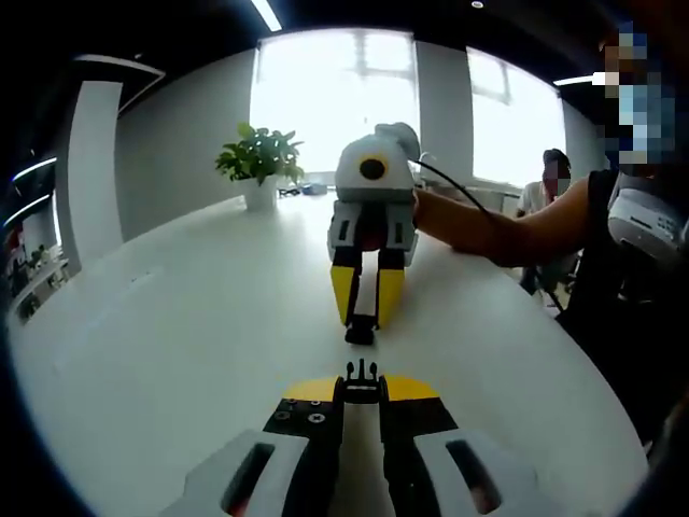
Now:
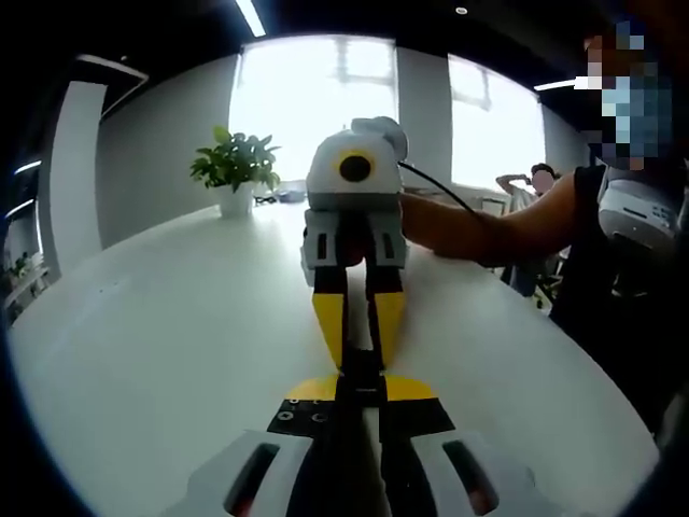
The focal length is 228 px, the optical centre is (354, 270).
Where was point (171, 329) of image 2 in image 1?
[205, 315]
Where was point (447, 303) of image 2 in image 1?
[458, 297]
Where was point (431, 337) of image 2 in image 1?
[440, 327]
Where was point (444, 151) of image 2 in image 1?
[465, 145]
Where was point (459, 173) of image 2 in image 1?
[479, 168]
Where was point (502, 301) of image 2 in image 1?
[510, 298]
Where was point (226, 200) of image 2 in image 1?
[251, 193]
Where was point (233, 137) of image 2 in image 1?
[256, 132]
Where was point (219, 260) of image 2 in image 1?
[247, 252]
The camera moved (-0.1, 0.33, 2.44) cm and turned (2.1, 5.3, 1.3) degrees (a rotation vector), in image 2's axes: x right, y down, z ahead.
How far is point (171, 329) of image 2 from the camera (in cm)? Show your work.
Match in image 1: (205, 315)
Lens distortion: too large to triangulate
Depth: about 15.8 cm
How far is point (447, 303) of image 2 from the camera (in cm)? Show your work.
Match in image 1: (458, 297)
Lens distortion: too large to triangulate
Depth: about 21.4 cm
